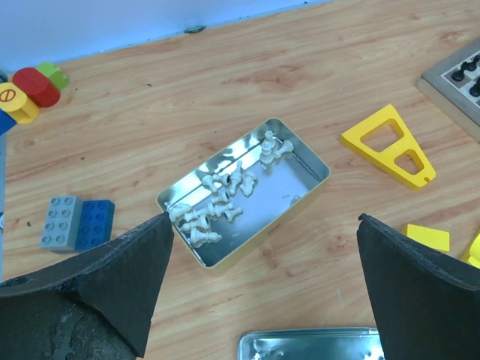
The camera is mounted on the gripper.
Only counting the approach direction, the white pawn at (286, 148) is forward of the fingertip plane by 239 millimeters.
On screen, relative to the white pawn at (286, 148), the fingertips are lower.
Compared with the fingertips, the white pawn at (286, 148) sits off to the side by 27 millimeters right.
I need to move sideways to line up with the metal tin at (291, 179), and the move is 33 millimeters right.
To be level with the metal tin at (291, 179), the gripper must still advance 204 millimeters.
